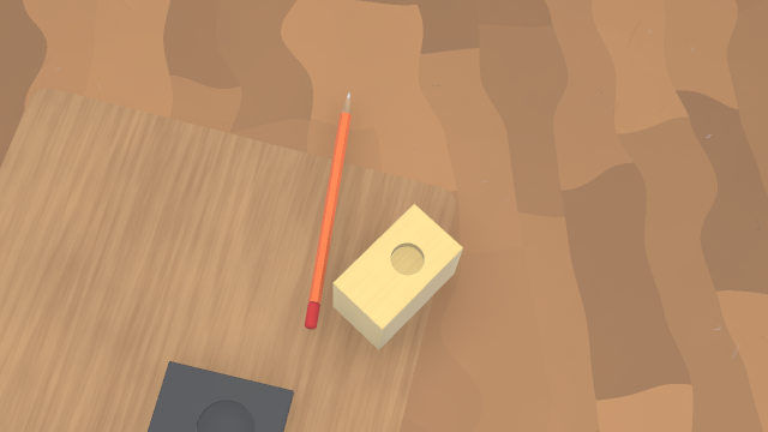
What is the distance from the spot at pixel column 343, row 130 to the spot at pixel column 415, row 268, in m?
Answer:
approximately 0.111 meters
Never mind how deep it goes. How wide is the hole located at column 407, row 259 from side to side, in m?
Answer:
approximately 0.018 meters
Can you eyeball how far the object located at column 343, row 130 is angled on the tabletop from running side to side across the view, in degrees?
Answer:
approximately 82°
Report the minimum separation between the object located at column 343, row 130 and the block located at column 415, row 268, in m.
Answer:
approximately 0.007 meters
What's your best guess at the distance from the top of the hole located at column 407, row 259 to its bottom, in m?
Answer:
approximately 0.006 meters
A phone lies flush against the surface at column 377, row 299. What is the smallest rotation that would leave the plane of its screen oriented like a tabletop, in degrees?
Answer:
approximately 0°
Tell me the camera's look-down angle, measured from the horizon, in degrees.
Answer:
approximately 70°
